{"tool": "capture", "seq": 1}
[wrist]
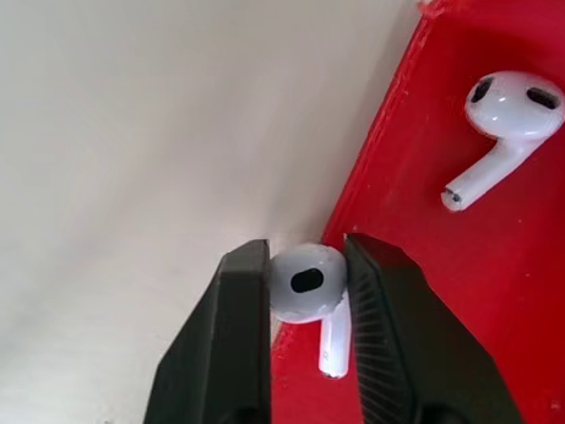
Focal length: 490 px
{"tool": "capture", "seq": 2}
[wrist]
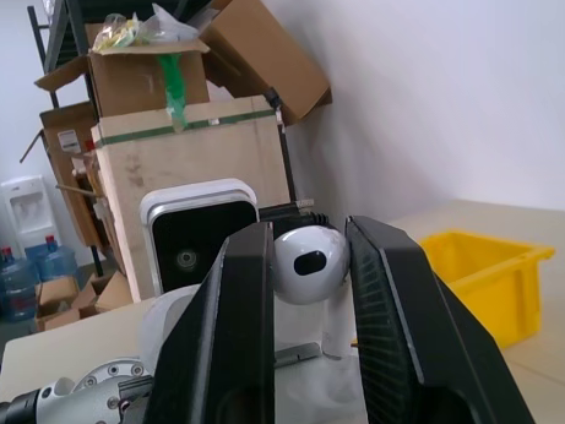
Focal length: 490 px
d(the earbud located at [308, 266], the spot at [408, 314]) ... 0.03m.
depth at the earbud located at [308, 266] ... 0.09m.
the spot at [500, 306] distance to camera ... 0.43m.
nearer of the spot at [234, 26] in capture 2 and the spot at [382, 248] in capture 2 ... The spot at [382, 248] in capture 2.
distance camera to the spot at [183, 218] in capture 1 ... 0.11m.
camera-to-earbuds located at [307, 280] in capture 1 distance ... 0.09m.
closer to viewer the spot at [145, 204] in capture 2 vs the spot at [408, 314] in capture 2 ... The spot at [408, 314] in capture 2.
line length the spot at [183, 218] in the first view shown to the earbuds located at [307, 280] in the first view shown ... 0.04m.
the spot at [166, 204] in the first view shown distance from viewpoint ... 0.11m.
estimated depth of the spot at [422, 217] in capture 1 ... 0.11m.
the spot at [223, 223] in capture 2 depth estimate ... 0.20m.
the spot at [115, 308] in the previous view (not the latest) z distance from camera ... 0.12m.
